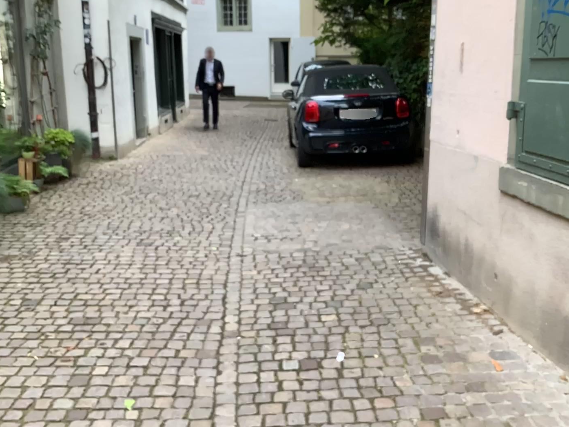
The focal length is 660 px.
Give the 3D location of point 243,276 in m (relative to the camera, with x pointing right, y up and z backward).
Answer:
(-0.29, -0.44, -4.68)

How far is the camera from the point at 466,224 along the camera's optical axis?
4.21m

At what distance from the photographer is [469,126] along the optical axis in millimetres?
4082

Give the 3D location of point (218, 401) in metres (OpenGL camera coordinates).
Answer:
(-0.29, -0.84, -2.96)

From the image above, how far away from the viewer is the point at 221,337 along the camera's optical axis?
3.66 m

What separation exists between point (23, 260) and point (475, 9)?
3.61 m

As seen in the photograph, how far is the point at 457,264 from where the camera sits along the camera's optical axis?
174 inches

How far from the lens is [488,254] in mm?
3913

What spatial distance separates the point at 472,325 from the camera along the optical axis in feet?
12.1

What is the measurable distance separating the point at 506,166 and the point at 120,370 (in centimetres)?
230

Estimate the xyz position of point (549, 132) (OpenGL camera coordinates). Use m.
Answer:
(1.27, 0.39, -3.13)

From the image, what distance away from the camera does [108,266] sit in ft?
15.7

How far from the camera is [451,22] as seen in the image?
169 inches

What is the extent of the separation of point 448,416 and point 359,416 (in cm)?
37

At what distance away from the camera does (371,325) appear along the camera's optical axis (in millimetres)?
3761

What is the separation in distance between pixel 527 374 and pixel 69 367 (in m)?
2.22
